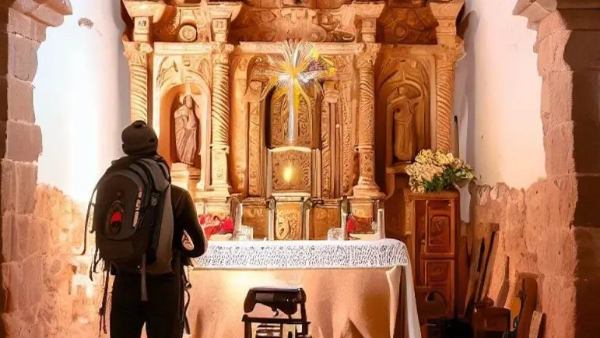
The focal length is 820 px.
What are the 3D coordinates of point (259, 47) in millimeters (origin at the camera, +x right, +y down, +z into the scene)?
(-418, -1260, 8513)

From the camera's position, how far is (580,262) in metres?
5.52

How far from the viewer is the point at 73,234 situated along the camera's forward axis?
713 centimetres

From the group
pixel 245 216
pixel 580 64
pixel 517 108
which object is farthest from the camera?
pixel 245 216

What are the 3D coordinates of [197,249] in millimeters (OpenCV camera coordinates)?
(-552, 433, 4397)

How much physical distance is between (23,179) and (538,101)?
387 centimetres

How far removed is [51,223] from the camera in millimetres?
6697

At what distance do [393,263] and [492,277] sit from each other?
1.63 metres

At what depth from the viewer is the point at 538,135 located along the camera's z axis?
20.4ft

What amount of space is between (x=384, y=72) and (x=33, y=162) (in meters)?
3.96

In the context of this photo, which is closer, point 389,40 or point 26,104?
point 26,104

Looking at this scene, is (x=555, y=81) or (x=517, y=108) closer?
(x=555, y=81)

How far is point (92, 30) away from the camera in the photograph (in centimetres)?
783

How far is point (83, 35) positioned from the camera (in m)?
7.62

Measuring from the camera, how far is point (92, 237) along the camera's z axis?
23.8ft

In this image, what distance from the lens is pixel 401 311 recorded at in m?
6.28

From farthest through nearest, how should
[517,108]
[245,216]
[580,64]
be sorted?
[245,216], [517,108], [580,64]

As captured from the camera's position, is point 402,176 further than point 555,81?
Yes

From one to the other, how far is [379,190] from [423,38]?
1.70 metres

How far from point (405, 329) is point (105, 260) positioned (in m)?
2.90

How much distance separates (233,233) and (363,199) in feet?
5.94

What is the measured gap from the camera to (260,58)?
863 centimetres

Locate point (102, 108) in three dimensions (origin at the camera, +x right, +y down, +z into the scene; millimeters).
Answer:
(-1887, -575, 7859)
